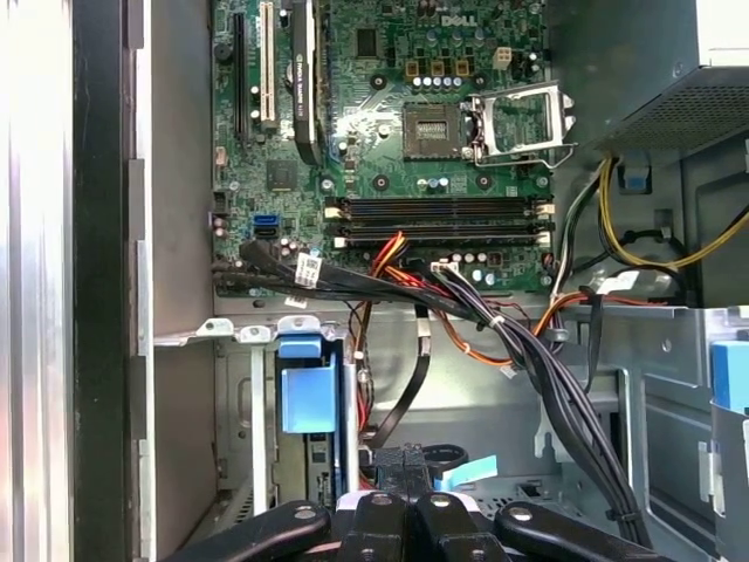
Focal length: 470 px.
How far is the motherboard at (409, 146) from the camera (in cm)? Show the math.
Real span ≈ 22.2 cm
Edges: (214, 146), (527, 146)
Span in the image = 527 - 214 = 313 px
Depth = focal length · real span / span in the image = 470 · 22.2 / 313 = 33.3 cm
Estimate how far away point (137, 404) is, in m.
0.175
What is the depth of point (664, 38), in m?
0.224
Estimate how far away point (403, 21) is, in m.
0.341
